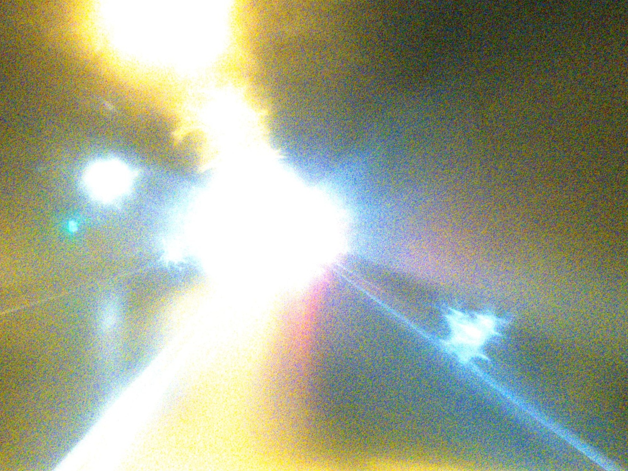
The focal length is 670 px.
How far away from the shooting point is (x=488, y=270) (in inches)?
483

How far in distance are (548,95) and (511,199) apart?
7.76 ft

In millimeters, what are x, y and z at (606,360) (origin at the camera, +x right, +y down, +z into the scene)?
(2974, 1215, 6953)

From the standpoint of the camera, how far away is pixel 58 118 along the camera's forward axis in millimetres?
18211

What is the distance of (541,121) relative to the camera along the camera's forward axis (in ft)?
33.1

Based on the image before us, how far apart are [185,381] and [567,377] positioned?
3.69 m

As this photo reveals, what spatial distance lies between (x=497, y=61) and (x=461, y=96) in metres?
2.34

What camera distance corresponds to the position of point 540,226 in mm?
10259

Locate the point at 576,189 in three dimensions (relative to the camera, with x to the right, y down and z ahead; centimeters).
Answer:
(350, -59, 908)

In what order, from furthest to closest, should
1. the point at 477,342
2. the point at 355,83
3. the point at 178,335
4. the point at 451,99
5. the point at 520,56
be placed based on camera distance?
the point at 355,83, the point at 451,99, the point at 520,56, the point at 178,335, the point at 477,342

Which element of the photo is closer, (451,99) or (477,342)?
(477,342)

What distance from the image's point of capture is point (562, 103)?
9.34 m

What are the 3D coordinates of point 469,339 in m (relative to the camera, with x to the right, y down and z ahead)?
(2.01, 1.28, 8.78)

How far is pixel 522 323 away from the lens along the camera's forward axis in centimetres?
951

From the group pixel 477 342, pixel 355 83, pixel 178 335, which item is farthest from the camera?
pixel 355 83

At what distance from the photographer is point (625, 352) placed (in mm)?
7176

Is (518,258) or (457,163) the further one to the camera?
(457,163)

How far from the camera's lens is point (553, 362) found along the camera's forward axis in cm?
671

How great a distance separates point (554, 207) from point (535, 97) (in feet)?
5.09

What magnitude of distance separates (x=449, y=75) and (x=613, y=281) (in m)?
6.99

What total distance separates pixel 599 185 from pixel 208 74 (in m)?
10.00

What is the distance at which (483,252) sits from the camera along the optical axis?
41.7 feet

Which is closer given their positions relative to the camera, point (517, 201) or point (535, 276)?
point (535, 276)
